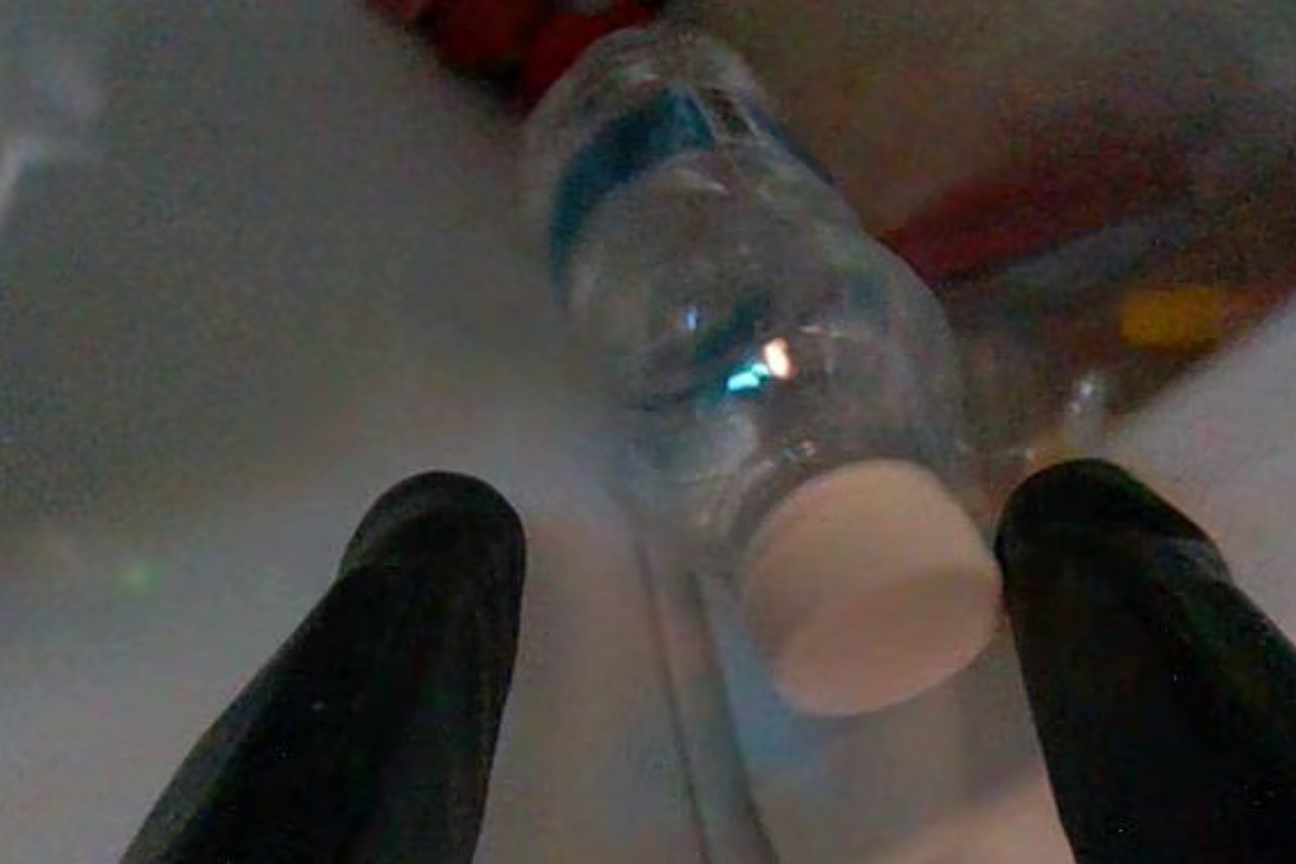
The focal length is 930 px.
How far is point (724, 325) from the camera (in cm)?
11.8
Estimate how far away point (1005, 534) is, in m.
0.10
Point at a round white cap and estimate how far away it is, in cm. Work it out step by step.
Location: (867, 577)
Opposite edges: (754, 635), (981, 535)
Span in pixels = √((981 − 754)² + (635 − 535)²) = 248 px
Real span ≈ 2.6 cm
Depth = focal length × real span ÷ span in pixels = 930 × 2.6 ÷ 248 = 9.8 cm
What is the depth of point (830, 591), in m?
0.09
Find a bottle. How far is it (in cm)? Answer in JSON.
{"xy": [775, 359], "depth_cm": 11.3}
